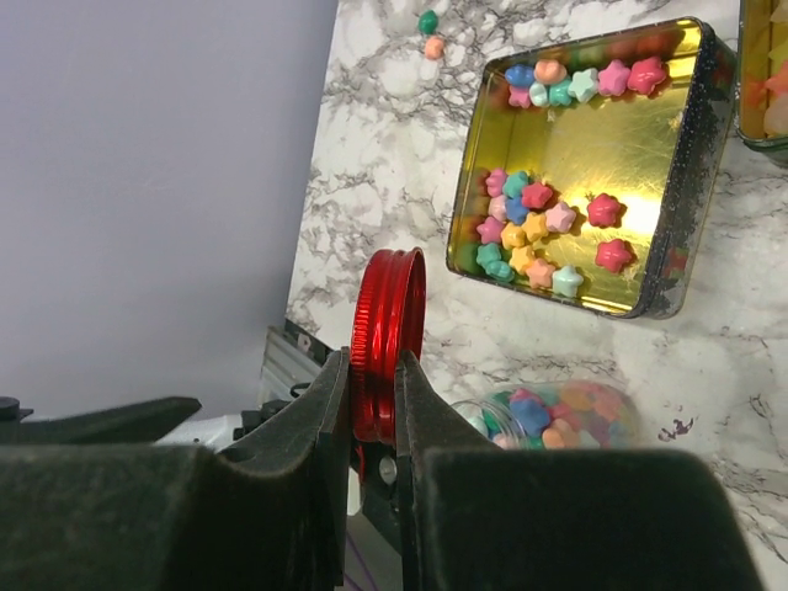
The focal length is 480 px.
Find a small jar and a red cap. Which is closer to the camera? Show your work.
Small jar: at (579, 413), depth ≈ 29.2 cm
Red cap: at (392, 296), depth ≈ 13.3 cm
Comparison: 13.3 < 29.2
Closer: red cap
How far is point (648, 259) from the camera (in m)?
0.27
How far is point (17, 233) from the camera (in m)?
0.58
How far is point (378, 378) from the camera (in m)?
0.13
